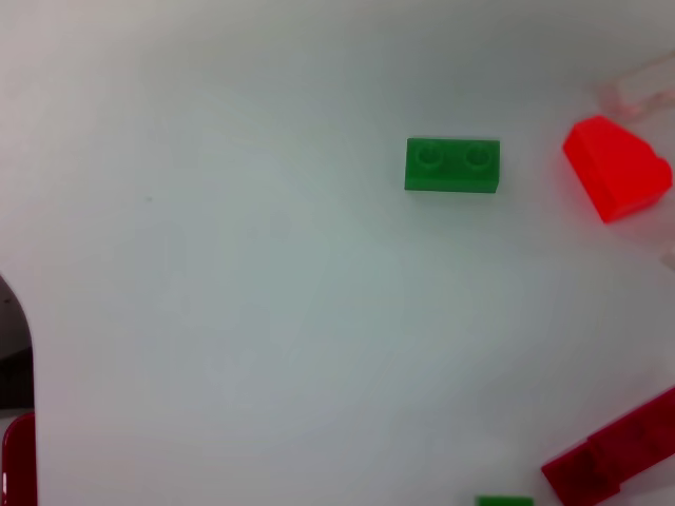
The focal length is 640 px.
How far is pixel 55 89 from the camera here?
0.25 meters

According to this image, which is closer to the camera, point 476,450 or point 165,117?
point 476,450

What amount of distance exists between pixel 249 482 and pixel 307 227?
0.09m

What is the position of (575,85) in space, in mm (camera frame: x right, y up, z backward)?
(83, 62, -232)

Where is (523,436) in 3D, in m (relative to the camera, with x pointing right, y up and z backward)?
(0.055, -0.055, -0.197)

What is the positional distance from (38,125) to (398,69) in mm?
138

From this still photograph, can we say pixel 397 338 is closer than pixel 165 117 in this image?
Yes

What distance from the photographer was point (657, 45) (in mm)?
235

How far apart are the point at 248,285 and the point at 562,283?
10.5 cm

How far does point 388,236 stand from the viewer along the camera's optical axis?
0.722ft

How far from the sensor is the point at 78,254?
0.746 feet

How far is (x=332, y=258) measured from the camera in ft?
0.72

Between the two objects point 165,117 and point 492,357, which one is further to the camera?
point 165,117

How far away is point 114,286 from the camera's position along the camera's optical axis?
0.730 ft

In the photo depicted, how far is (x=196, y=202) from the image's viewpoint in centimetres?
23.0

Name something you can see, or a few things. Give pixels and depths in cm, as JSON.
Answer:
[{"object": "red wedge", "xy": [618, 170], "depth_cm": 20.6}]

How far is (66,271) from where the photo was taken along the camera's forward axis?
226 mm

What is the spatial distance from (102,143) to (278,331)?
99 mm
